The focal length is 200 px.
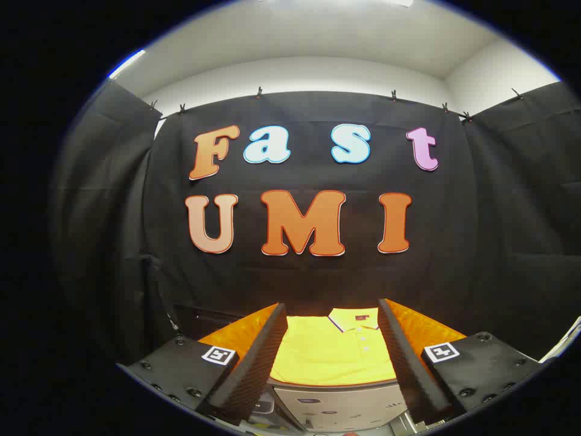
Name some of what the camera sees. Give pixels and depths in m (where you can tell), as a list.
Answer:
- pale panel [340,406]
- yellow polo shirt [331,354]: 0.323 m

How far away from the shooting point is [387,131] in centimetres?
88.0

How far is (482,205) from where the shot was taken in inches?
28.30

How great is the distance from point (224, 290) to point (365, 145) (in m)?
1.099

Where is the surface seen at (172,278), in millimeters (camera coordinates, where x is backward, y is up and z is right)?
(-954, -375, -708)

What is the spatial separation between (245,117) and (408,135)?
920 millimetres

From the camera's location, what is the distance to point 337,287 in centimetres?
83.3

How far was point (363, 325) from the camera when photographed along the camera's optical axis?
0.416 meters

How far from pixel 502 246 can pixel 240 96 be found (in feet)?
6.133

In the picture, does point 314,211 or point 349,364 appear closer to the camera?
point 349,364

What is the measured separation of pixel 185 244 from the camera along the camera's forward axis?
3.186 feet

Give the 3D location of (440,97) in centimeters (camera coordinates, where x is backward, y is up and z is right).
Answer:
(-93.2, 113.9, 107.9)

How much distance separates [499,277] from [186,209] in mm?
1739

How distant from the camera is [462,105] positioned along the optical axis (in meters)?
0.871

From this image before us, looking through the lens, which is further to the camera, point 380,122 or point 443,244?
point 380,122

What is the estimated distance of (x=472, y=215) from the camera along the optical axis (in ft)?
2.444

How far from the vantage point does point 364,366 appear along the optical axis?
265 mm
